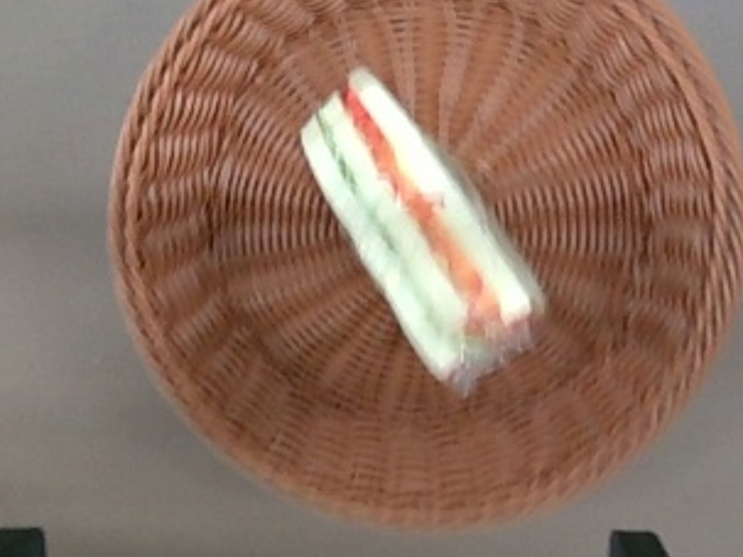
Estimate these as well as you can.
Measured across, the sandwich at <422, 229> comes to 5 centimetres.
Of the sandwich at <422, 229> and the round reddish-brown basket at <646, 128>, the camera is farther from the round reddish-brown basket.
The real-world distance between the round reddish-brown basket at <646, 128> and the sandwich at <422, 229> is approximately 14 centimetres.
